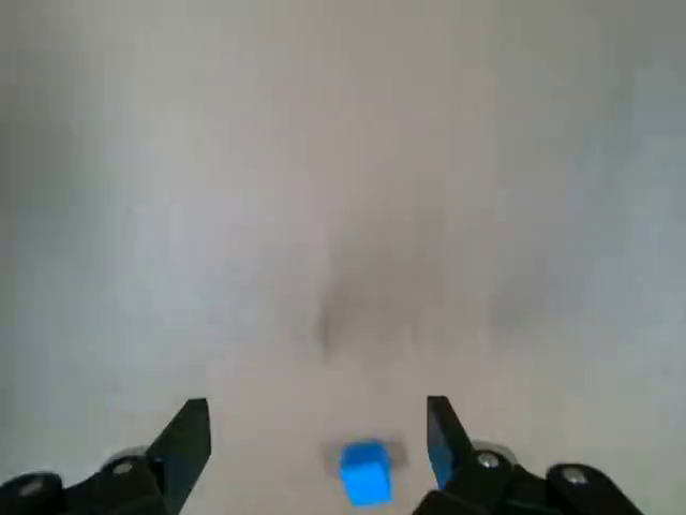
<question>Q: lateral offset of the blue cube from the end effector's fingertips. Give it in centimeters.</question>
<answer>Right: 2 cm</answer>
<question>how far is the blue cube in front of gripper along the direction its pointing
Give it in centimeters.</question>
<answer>About 5 cm</answer>
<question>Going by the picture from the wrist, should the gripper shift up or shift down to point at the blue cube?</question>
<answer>Down</answer>
